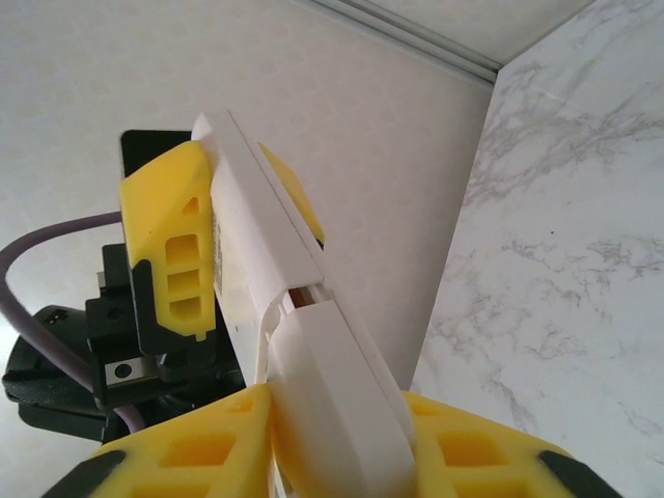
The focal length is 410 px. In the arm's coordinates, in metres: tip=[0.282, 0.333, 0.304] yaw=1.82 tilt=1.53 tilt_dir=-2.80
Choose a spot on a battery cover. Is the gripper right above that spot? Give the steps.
Battery cover: at (332, 406)
Spot straight below the gripper: right of the image
Error right in the image ~ 0.020 m (measured parallel to the ground, though from here the point appears left of the landing spot)
Error up in the image ~ -0.018 m
Image right, in the arm's axes = (cos(yaw), sin(yaw)) = (cos(1.82), sin(1.82)) = (-0.247, 0.969)
Image up, in the arm's axes = (-sin(yaw), cos(yaw)) = (-0.969, -0.247)
Move = error right * image right + error up * image up = 0.020 * (-0.247, 0.969) + (-0.018) * (-0.969, -0.247) = (0.013, 0.024) m
New position = tip + move = (0.282, 0.333) + (0.013, 0.024) = (0.295, 0.357) m
Distance to move = sqrt(0.013**2 + 0.024**2) = 0.027 m
Lined up (within 0.02 m)? 0.027 >= 0.02, so no
